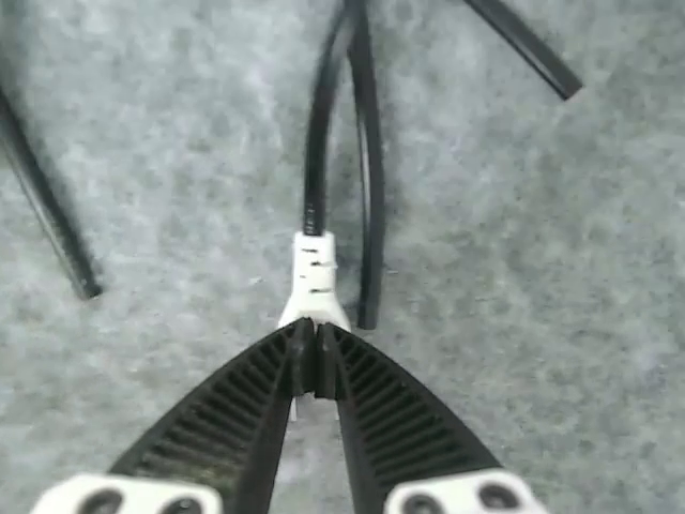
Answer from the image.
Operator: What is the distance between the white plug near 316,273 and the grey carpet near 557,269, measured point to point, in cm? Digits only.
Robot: 6.7
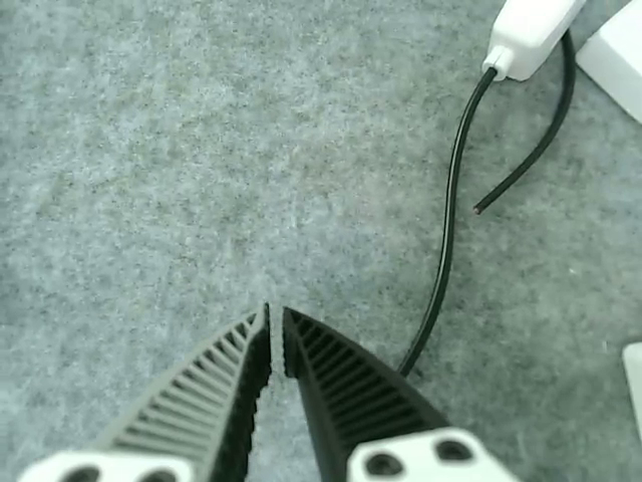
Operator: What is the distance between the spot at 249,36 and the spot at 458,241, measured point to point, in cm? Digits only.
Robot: 11.2
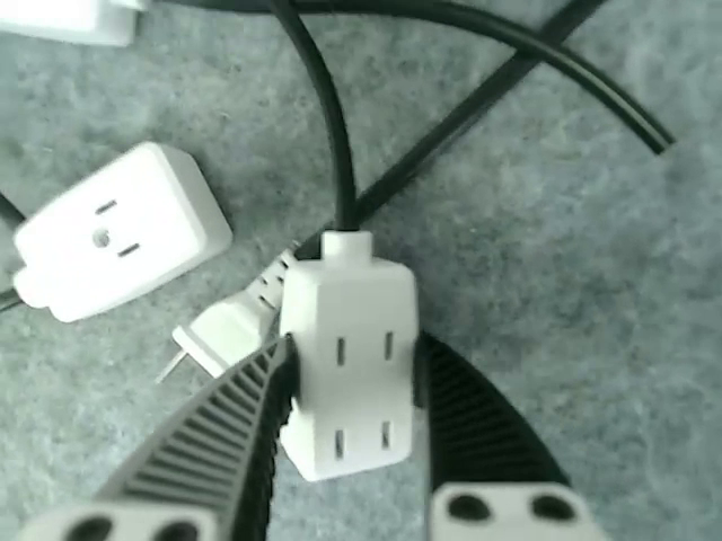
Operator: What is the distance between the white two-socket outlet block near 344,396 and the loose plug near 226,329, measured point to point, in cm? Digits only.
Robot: 3.7
